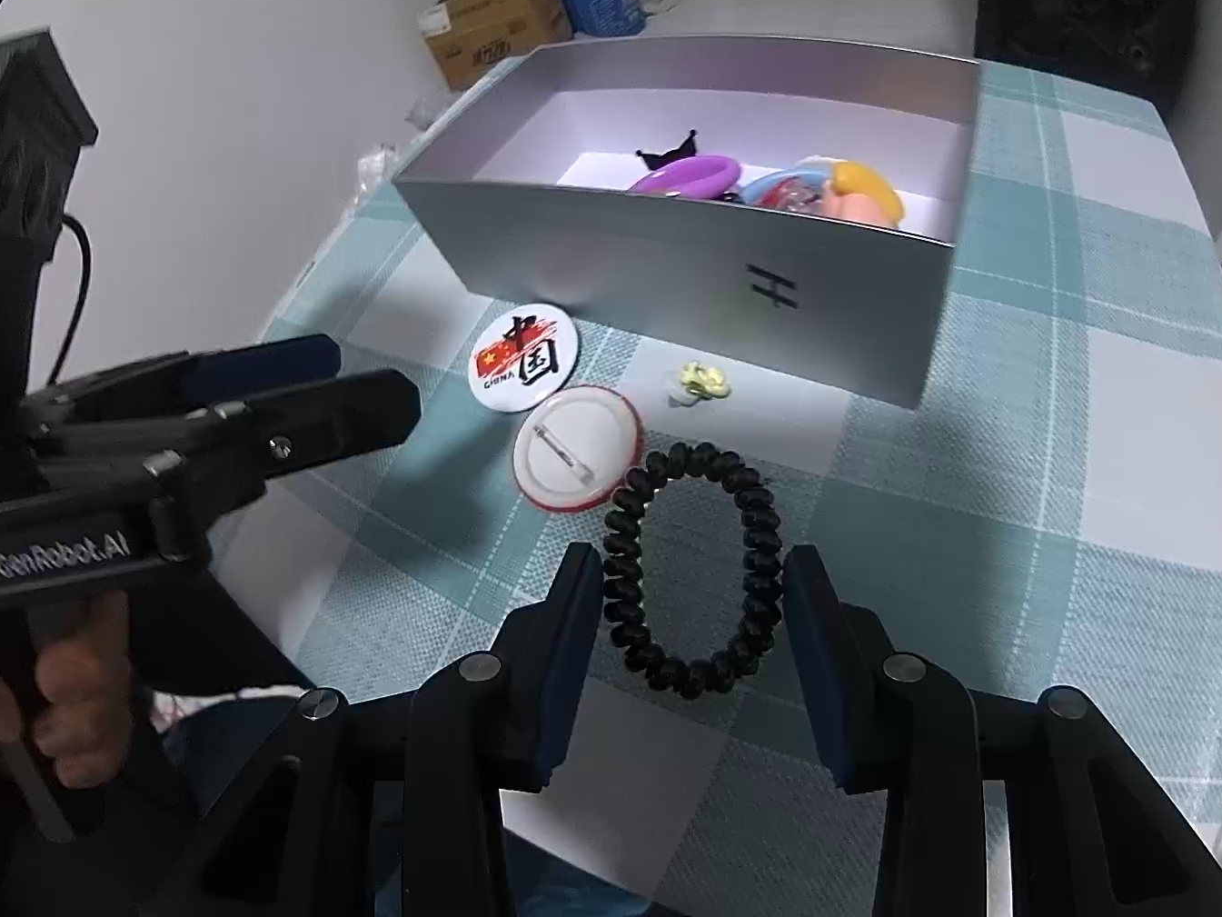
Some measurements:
Ignore everything else; how wide is the round pin badge seen at 521,359? Roughly is fine. Write numbers in words.
Answer:
Four centimetres.
